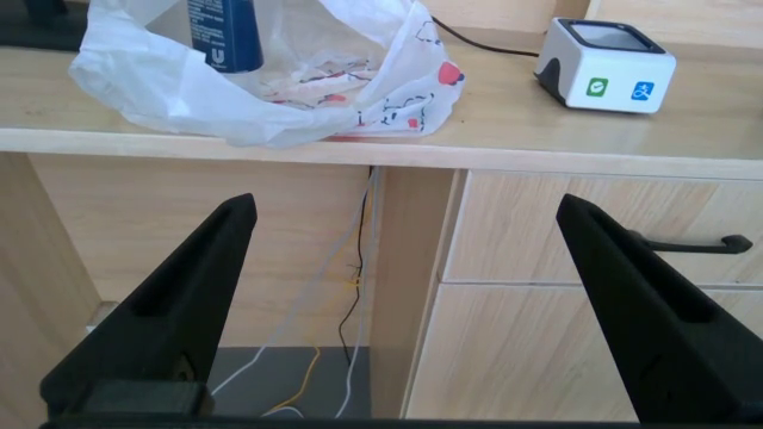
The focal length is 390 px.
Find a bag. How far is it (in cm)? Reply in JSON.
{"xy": [298, 84], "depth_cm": 38.9}
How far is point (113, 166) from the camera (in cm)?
82.8
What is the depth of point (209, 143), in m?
0.290
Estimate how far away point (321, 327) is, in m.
1.157
